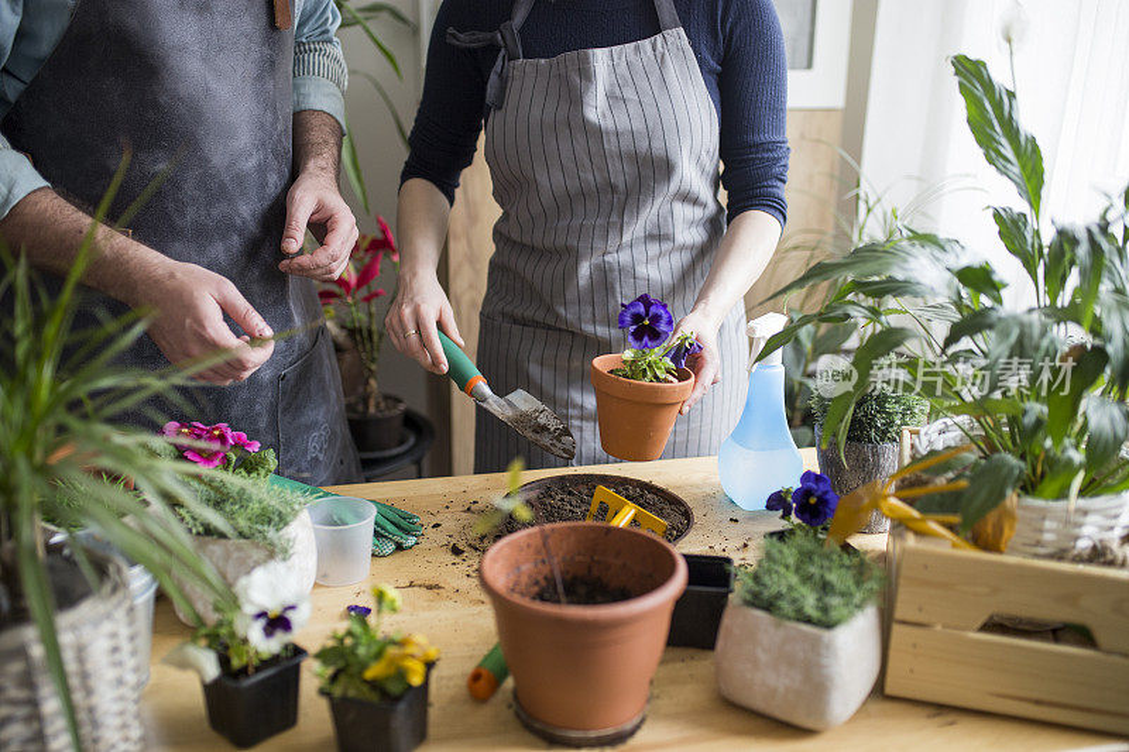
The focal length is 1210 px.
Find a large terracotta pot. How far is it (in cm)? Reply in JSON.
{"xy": [582, 641], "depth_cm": 105.2}
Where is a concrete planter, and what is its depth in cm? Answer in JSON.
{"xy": [798, 665], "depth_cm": 109.3}
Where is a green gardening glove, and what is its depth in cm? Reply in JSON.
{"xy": [383, 525], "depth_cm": 139.3}
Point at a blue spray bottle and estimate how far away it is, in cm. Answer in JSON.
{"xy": [761, 429], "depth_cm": 147.8}
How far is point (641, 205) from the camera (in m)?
1.748
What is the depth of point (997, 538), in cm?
113.4
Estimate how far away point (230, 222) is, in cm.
166.1
